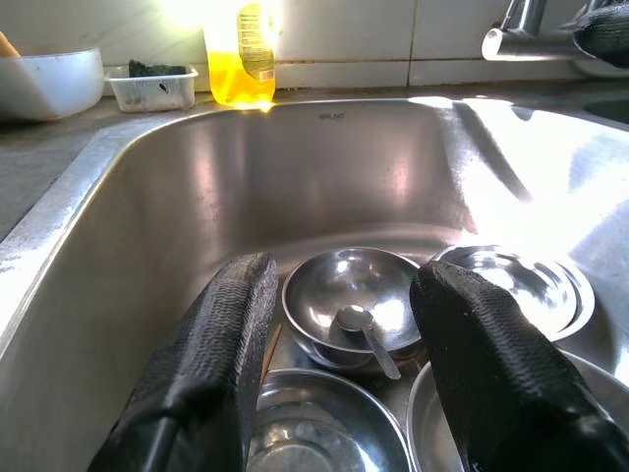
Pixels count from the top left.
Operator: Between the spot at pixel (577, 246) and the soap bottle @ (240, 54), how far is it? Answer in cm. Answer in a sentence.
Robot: In the real scene, the soap bottle @ (240, 54) and the spot at pixel (577, 246) are separated by 40.1 centimeters, point to point.
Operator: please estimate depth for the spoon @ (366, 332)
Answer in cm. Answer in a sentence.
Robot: Relative to the camera, the spoon @ (366, 332) sits at a depth of 38.1 centimeters.
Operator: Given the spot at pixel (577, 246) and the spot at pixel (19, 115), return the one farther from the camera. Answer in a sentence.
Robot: Comparing the spot at pixel (19, 115) and the spot at pixel (577, 246), the more distant object is the spot at pixel (577, 246).
